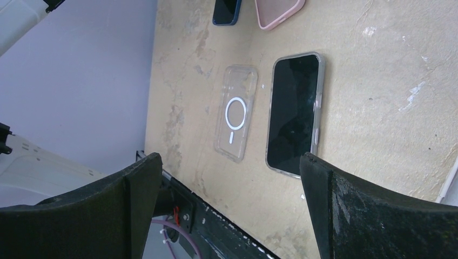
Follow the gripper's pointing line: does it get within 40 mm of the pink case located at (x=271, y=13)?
no
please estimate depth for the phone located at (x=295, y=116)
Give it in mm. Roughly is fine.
291 mm
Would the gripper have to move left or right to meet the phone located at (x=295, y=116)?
right
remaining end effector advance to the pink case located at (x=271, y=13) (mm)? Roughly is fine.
263 mm
